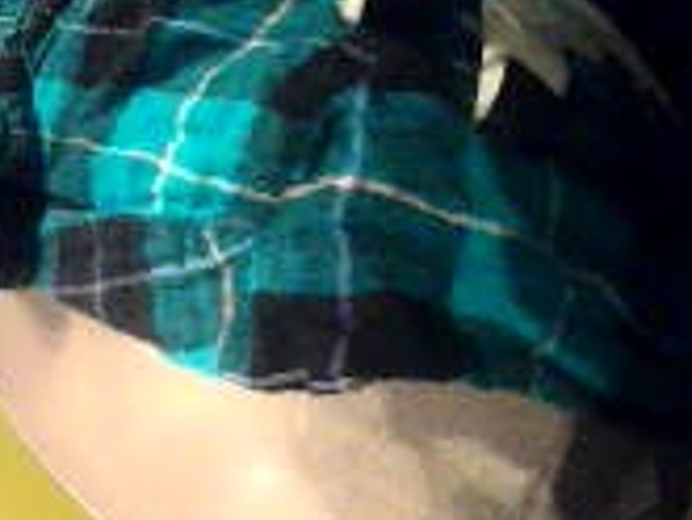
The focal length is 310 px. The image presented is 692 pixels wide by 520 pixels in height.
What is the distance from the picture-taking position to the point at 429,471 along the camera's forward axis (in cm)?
7.2

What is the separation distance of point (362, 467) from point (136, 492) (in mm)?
102

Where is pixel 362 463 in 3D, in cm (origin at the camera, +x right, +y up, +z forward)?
(0.8, -5.1, 7.5)

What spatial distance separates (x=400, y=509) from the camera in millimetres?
72

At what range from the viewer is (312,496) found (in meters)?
0.076

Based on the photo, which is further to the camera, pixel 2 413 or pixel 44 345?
pixel 2 413

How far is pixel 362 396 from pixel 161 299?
5.6 cm

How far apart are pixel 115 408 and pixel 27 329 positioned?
0.074 metres

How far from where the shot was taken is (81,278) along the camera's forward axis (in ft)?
0.238

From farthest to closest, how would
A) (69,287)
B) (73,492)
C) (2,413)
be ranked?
(2,413) > (73,492) > (69,287)

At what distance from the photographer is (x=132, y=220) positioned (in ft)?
0.242

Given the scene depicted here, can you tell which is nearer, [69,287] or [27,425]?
[69,287]

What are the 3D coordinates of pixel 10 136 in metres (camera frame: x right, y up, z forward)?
(-0.105, 0.061, 0.074)

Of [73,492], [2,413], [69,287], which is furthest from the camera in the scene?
[2,413]

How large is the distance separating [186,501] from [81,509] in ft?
2.297

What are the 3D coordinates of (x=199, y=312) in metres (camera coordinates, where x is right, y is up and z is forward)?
(-0.033, -0.011, 0.067)

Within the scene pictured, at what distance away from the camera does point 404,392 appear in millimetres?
74

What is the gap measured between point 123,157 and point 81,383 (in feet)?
0.316

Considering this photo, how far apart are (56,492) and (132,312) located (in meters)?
0.749

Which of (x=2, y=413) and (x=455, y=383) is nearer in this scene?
(x=455, y=383)

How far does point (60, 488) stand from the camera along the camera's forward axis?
34.8 cm

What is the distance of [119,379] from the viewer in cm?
8.8

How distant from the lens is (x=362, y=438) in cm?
7.5
